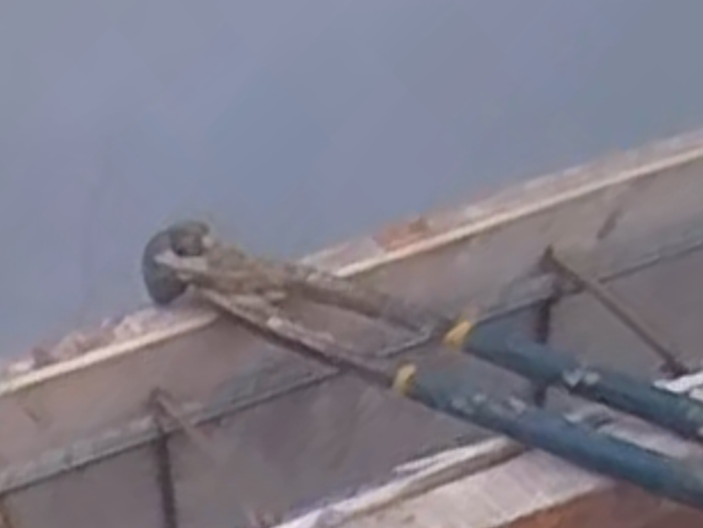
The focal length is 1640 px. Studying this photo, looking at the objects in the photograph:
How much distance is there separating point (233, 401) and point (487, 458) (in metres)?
0.11

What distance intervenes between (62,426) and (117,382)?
2.4 cm

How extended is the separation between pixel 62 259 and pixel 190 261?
786mm

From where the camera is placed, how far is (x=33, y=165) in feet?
4.33

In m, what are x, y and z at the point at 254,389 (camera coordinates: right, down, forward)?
(-0.034, 0.044, 0.577)

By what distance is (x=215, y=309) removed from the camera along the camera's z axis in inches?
22.45

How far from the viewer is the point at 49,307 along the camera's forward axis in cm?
134.0

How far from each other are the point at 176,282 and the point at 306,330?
0.05m

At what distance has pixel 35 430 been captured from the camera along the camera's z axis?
0.56 metres

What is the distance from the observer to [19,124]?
1317 mm

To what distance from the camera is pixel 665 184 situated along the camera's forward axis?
65.0 cm

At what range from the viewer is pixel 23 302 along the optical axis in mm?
1337

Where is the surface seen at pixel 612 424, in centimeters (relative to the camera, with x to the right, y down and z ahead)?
(8.0, 4.9, 50.8)

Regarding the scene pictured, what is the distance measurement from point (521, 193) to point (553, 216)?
1.5cm

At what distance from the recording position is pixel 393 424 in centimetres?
60.7

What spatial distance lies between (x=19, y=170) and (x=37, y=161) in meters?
0.02

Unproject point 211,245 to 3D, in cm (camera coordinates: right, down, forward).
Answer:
(-5.0, -0.6, 57.9)

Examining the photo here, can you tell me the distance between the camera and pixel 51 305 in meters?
1.34
